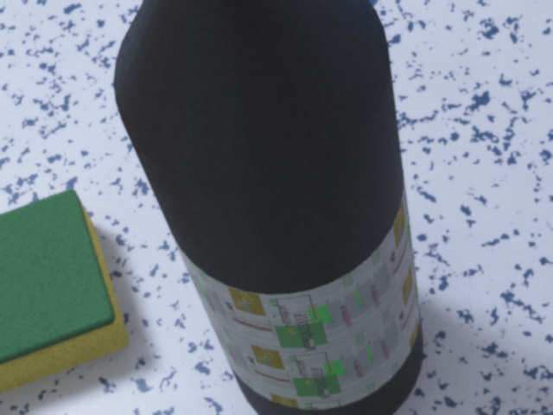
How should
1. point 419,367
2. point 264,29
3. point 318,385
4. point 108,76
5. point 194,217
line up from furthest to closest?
point 108,76
point 419,367
point 318,385
point 194,217
point 264,29

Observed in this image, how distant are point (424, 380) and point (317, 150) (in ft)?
0.783

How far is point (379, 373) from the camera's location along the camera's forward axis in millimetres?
583

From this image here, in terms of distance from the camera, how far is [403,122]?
0.701 metres

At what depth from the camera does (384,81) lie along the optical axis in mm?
437

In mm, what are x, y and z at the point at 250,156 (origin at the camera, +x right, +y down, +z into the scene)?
(-8, -15, 420)

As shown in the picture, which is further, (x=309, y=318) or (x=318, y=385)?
(x=318, y=385)

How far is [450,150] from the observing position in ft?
2.264

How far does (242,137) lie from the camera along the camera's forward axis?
41.7 centimetres

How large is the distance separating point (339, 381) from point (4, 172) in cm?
23.8

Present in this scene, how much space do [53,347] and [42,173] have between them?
4.44 inches

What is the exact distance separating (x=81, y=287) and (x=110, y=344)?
31 mm

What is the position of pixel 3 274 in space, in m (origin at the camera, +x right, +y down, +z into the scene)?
(-0.126, 0.031, 0.652)

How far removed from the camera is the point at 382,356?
22.49 inches

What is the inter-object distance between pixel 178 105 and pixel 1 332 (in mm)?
255

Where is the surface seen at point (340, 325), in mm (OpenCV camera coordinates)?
(24, 44, 525)

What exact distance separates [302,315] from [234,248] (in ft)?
0.183

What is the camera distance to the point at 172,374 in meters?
0.654

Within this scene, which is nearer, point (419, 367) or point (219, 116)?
point (219, 116)

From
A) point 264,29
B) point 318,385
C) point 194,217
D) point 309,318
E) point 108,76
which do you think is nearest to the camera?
point 264,29

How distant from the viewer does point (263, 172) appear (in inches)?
16.67

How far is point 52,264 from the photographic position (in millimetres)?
651

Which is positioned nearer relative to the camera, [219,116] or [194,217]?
[219,116]
